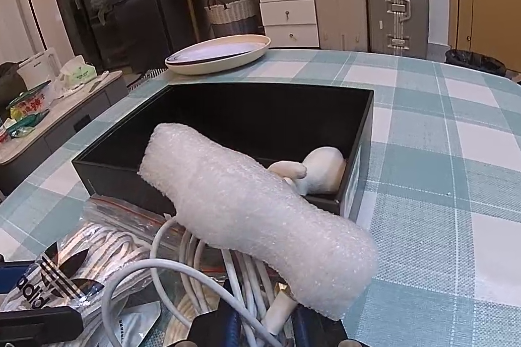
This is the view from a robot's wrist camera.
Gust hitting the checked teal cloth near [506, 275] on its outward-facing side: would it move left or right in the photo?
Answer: left
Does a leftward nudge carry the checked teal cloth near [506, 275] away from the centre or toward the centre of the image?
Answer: toward the centre
